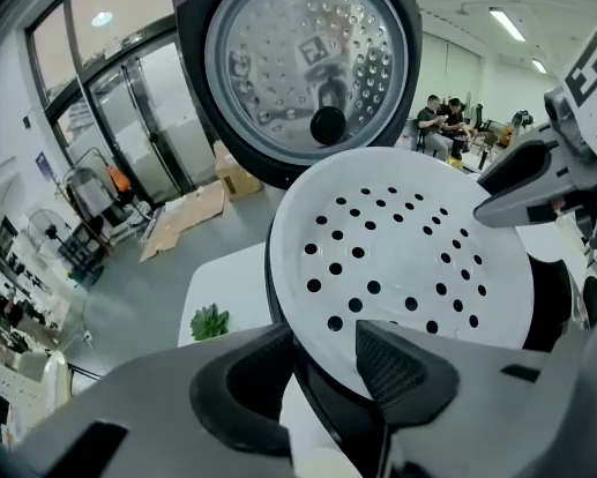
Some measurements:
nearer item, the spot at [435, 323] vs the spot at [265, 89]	spot at [435, 323]
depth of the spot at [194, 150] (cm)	240.9
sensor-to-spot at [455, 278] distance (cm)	10.9
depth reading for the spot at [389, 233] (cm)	13.3
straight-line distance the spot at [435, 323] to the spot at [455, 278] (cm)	4.2
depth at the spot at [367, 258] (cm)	12.9
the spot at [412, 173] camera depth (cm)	14.0
